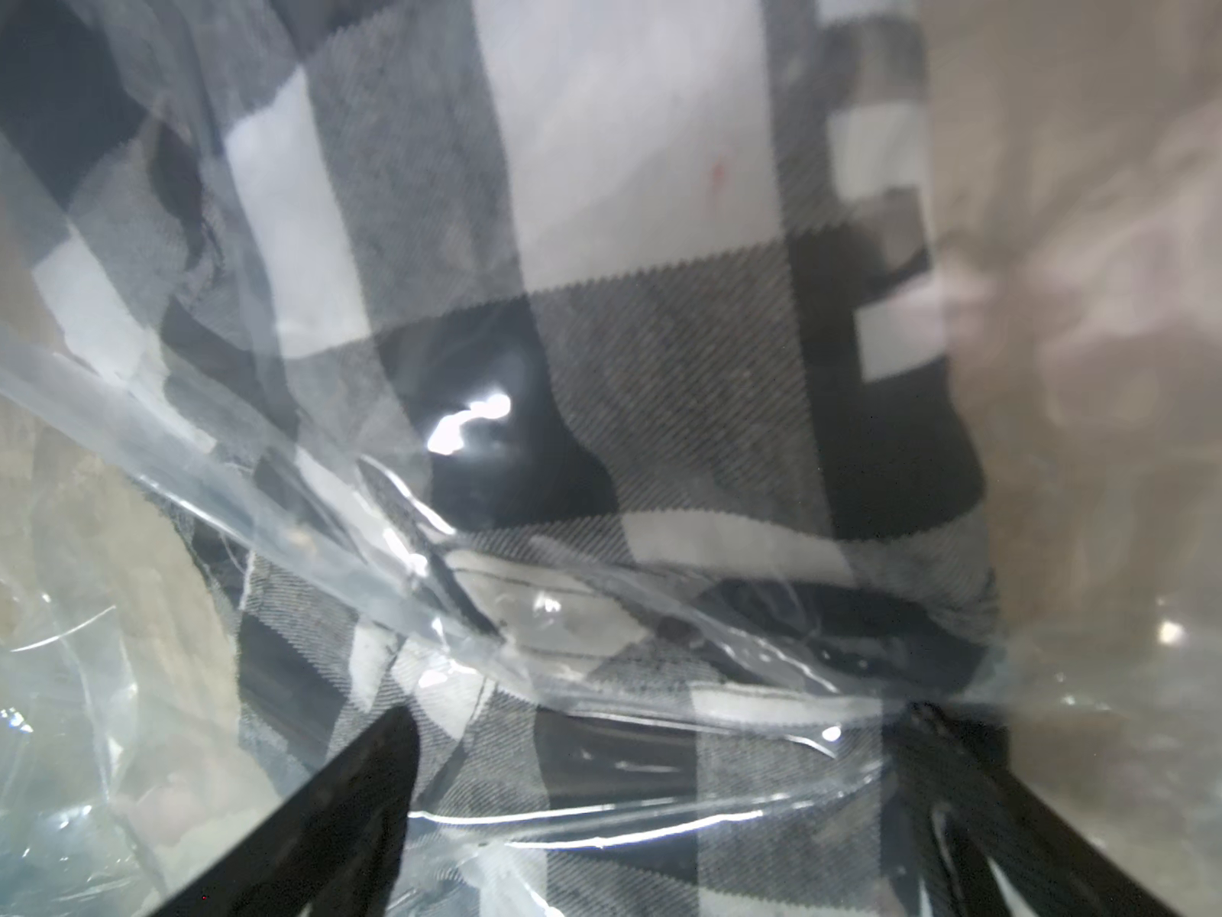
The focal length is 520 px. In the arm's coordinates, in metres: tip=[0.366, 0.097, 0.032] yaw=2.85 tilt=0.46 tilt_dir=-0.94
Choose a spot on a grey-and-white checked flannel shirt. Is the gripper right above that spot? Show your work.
Grey-and-white checked flannel shirt: at (647, 238)
Where the gripper would land: (684, 703)
Gap right in the image ≈ -0.001 m
Gap up in the image ≈ 0.082 m
Image right, in the arm's axes = (cos(yaw), sin(yaw)) = (cos(2.85), sin(2.85)) = (-0.958, 0.287)
Image up, in the arm's axes = (-sin(yaw), cos(yaw)) = (-0.287, -0.958)
Move = gap right × image right + gap up × image up = -0.001 × (-0.958, 0.287) + 0.082 × (-0.287, -0.958) = (-0.023, -0.079) m
Goal = tip + move = (0.366, 0.097) + (-0.023, -0.079) = (0.343, 0.018) m
Distance to move = √((-0.023)² + (-0.079)²) = 0.082 m
Lined up (within 0.02 m)? 0.082 ≥ 0.02, so no
